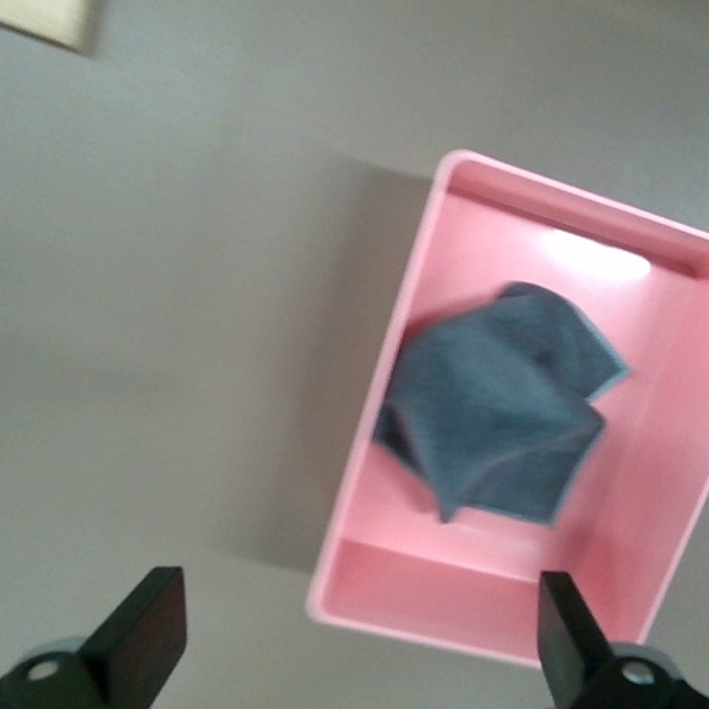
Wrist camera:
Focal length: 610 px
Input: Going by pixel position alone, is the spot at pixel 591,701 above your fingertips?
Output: no
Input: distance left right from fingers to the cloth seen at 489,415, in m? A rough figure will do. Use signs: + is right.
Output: +0.07
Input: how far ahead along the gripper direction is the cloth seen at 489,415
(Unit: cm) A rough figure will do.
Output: 29
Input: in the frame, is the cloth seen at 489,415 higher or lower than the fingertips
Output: higher
